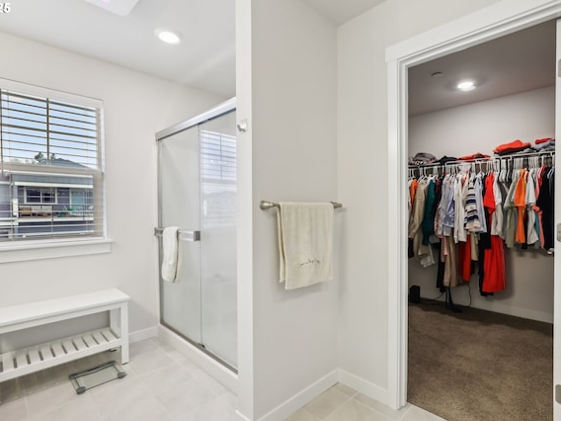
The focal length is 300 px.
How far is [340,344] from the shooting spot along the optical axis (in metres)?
2.09

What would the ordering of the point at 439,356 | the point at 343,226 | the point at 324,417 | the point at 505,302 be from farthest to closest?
the point at 505,302 → the point at 439,356 → the point at 343,226 → the point at 324,417

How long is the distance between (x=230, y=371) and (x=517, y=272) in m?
3.23

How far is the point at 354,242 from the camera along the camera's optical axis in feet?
6.60

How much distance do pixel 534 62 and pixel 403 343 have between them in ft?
8.65

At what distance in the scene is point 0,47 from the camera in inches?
82.4

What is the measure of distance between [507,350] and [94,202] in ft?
12.1

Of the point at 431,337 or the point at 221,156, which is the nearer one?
the point at 221,156

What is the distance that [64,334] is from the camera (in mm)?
2361

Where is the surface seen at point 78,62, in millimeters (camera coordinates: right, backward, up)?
(-1610, -2415, 1178)

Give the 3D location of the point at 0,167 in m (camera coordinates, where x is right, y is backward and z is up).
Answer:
(-1.95, -2.11, 0.30)

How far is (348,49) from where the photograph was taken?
202 centimetres

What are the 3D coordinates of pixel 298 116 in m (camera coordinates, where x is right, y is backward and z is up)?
(0.11, -1.82, 0.57)

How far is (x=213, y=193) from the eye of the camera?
2.18 m

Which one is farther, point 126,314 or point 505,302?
point 505,302

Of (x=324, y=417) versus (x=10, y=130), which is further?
(x=10, y=130)

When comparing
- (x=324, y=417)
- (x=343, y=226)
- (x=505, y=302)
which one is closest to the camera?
(x=324, y=417)

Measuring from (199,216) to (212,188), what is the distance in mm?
285

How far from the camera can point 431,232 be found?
3.42 metres

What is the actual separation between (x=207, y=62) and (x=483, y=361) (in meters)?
3.29

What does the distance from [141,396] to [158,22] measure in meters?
2.43

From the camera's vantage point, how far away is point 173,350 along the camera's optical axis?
254cm

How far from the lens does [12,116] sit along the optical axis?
7.09 ft
